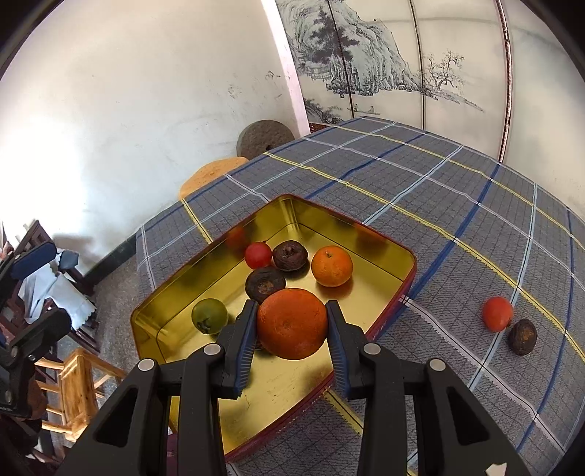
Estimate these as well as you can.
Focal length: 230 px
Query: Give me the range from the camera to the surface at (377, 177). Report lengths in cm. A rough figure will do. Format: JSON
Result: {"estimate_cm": 34}
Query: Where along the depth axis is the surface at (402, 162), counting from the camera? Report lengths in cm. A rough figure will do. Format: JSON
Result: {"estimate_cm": 36}
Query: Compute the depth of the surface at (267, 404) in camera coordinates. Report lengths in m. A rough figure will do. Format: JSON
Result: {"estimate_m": 0.16}
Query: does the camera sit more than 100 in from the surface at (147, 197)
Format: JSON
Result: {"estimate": false}
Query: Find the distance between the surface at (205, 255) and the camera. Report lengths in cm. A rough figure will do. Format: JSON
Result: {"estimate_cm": 23}
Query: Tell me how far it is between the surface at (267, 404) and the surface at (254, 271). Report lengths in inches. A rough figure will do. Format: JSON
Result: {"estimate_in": 5}
